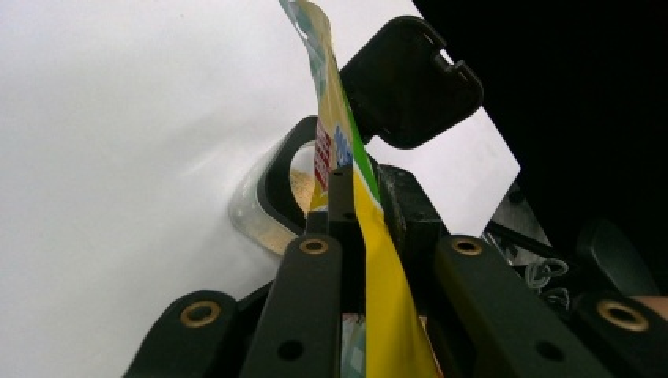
The spot at x=249, y=199 is how far from the camera? Answer: 0.260 metres.
What's the z-distance of the spot at x=322, y=342 from the camera? Answer: 0.051 metres.
Depth difference? the spot at x=642, y=197 vs. the spot at x=77, y=29. Answer: 0.800 metres.
Is the spot at x=374, y=88 less than 0.1 metres out from the lens? (yes/no) Answer: No.
